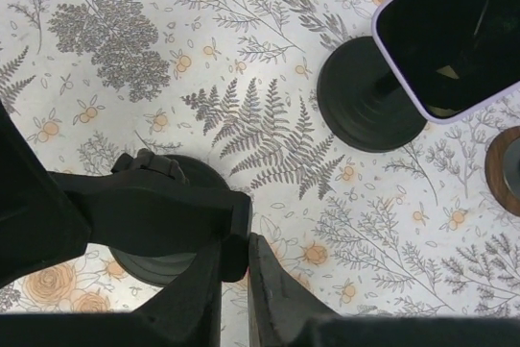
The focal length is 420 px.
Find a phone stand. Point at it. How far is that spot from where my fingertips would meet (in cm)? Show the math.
Where the fingertips would meet: at (237, 244), depth ≈ 14.9 cm
Phone stand: at (369, 113), depth ≈ 37.8 cm
Forward = object depth - fingertip depth = 37.8 - 14.9 = 22.9 cm
Right of the fingertips ≈ 11.9 cm
Down from the fingertips ≈ -9.0 cm
Straight-line distance = √(forward² + right² + down²) = √(22.9² + 11.9² + (-9.0)²) = 27.3 cm
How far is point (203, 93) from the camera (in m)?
0.378
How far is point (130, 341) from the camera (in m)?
0.033
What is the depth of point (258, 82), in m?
0.387
